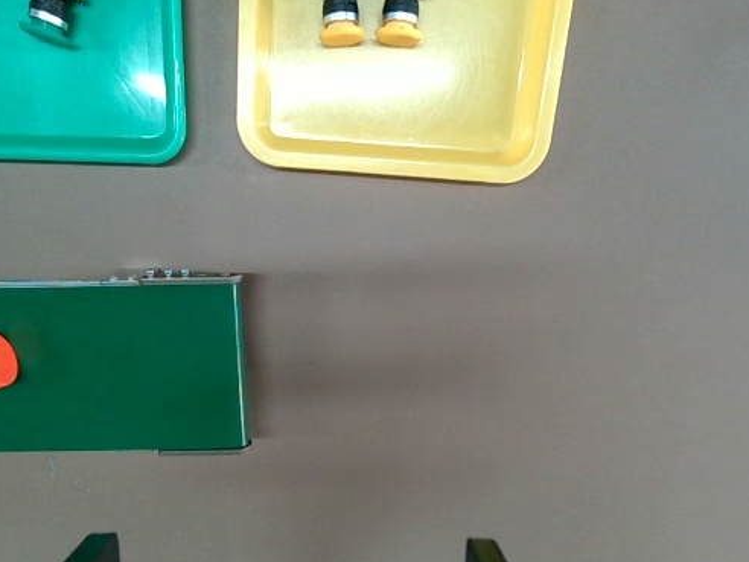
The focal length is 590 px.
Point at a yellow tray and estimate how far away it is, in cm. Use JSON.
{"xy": [457, 107], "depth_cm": 51.5}
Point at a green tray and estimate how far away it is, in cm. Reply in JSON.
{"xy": [131, 364], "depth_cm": 50.4}
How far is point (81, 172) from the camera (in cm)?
52.4
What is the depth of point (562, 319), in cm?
56.8
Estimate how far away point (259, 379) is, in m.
0.579
